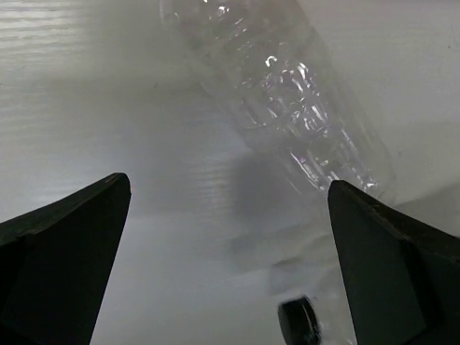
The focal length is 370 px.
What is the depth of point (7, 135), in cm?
19.4
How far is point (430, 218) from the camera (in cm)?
32.3
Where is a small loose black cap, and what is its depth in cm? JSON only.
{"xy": [298, 324], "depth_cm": 28.8}
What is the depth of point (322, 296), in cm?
30.6
